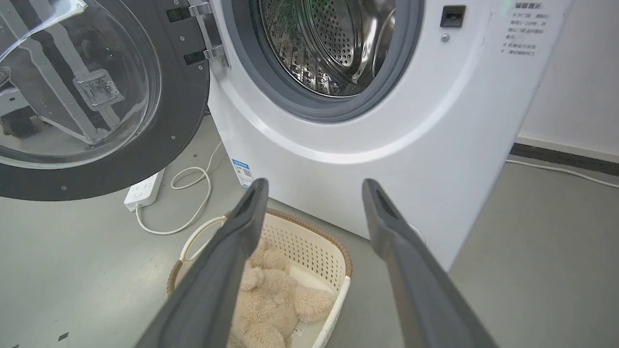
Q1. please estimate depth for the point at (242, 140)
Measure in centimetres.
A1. 60.7 centimetres

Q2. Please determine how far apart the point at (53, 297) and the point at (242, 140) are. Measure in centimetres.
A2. 65.6 centimetres

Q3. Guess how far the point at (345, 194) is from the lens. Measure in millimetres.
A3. 508 millimetres

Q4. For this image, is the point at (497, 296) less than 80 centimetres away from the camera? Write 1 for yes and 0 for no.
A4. 1

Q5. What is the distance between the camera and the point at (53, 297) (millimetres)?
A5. 589 millimetres

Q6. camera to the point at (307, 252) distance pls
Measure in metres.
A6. 0.515 metres

